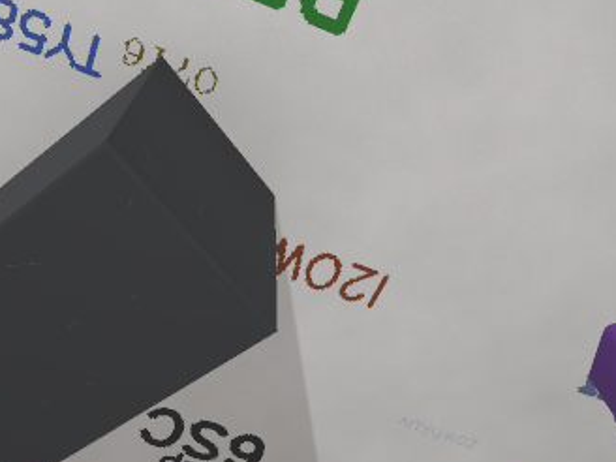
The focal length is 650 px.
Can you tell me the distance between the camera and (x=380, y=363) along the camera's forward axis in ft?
0.75

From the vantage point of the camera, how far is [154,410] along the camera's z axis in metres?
0.23

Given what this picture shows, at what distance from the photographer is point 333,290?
0.21 m

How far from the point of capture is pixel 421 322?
221 mm

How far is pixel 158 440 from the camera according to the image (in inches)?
9.44

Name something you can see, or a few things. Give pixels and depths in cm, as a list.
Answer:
- box [91,282]: 12.6 cm

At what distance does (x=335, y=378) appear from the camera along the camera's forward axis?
0.754 ft

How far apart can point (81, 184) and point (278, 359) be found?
4.91 inches

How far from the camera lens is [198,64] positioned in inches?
7.01

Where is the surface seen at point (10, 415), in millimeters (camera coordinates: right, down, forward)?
(-67, 42, 140)

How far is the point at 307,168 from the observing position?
0.19 m

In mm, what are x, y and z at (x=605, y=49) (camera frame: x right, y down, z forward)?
(79, -48, 183)
